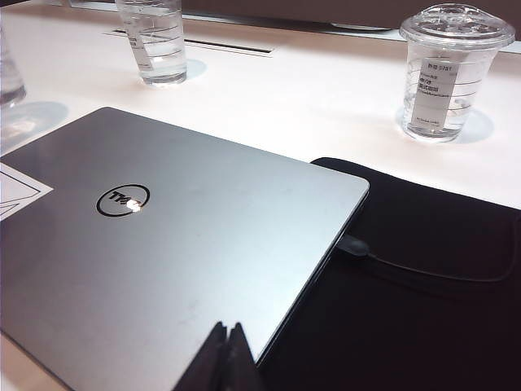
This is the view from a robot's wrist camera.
How far does the laptop lie from the point of view of this shot in cm? Return JSON.
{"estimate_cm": 26.4}

Compute the lateral displacement of the laptop from the center of the fingertips. In cm, please. Return JSON. Positive means left.
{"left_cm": 6.3}

